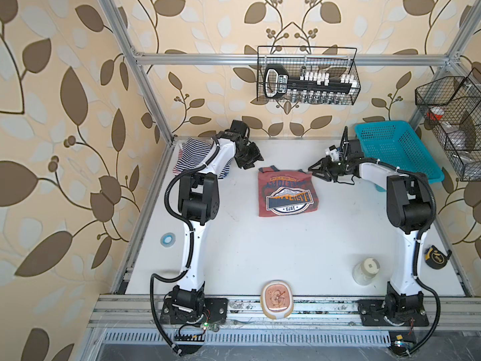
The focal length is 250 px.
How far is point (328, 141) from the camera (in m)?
1.217
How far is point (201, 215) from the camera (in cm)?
62.9
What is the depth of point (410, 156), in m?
1.112
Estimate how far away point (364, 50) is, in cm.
92.4
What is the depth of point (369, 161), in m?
0.752
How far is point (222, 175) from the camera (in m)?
1.037
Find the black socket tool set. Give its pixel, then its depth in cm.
(310, 87), 84.5 cm
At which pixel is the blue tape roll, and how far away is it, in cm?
(168, 239), 90.3 cm
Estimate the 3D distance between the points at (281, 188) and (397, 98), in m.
0.652
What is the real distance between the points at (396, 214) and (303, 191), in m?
0.418
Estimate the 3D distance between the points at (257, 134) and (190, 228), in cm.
72.6
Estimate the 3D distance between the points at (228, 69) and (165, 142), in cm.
53.4
